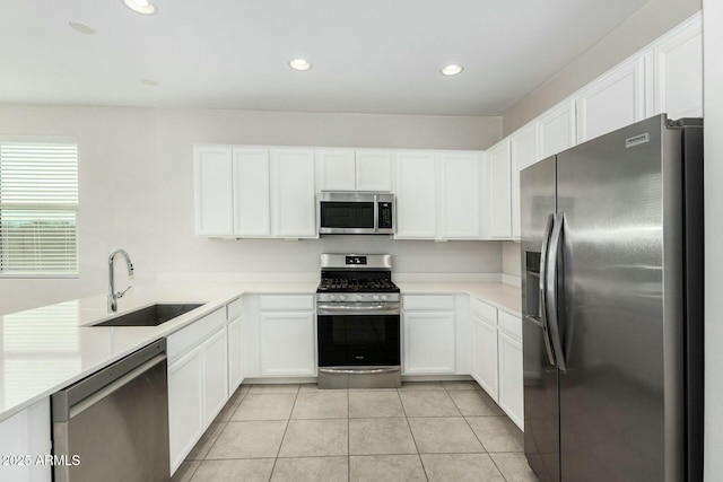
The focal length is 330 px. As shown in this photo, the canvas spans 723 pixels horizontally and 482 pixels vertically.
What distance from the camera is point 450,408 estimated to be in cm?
266

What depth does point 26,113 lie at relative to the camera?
3.41 metres

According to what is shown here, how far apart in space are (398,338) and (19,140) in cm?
428

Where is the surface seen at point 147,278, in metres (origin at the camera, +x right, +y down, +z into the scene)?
(-2.25, 0.39, 3.51)

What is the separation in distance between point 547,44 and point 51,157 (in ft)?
15.4

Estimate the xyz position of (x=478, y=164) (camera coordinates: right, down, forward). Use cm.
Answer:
(116, -76, 332)

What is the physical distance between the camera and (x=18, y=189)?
11.3 feet

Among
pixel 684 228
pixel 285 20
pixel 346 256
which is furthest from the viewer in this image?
pixel 346 256

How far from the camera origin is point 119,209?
138 inches

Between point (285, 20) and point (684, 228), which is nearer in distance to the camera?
point (684, 228)

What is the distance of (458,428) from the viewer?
2.37 meters

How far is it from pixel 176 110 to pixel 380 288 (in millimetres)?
2818

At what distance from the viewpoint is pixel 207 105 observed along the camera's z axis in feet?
11.2

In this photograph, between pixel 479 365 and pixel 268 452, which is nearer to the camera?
pixel 268 452

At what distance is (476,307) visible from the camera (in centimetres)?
288

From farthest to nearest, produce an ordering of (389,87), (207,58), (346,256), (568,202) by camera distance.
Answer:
1. (346,256)
2. (389,87)
3. (207,58)
4. (568,202)

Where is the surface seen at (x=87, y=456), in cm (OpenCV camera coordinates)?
(-95, 75, 116)

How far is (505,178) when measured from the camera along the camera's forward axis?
2.91 meters

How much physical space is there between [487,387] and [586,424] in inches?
55.2

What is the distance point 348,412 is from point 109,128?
3659mm

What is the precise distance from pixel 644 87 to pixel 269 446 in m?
2.80

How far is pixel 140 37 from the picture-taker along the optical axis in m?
2.25

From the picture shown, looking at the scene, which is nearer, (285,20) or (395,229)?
(285,20)
